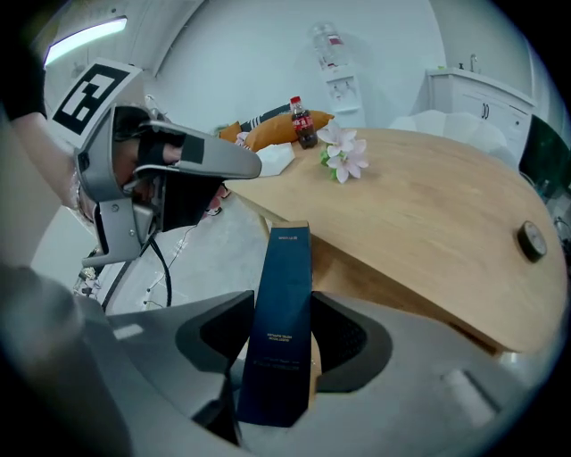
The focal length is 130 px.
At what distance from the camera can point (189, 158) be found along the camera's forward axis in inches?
3.03

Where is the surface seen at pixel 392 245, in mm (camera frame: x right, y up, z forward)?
(113, -20, 117)

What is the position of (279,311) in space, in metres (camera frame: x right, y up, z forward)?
(-0.002, -0.062, 0.089)

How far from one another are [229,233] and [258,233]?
0.903 feet

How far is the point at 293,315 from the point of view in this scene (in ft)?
0.279

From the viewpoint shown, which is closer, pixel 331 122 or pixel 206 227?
pixel 331 122

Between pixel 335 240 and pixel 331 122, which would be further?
pixel 331 122

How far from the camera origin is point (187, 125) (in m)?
2.015

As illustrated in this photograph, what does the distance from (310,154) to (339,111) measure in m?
1.122

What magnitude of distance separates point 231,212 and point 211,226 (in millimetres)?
225

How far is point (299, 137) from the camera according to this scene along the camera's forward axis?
0.367m

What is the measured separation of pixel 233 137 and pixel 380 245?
2.285 m

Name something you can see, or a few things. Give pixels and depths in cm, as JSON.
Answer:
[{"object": "slim dark blue box", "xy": [281, 344], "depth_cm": 7.3}]

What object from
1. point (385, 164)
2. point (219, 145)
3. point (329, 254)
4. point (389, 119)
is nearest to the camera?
point (219, 145)

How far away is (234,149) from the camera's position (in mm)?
99

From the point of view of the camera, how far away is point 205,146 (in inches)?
3.25

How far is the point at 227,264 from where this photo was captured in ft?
2.617

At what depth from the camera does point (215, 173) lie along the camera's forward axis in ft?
0.312
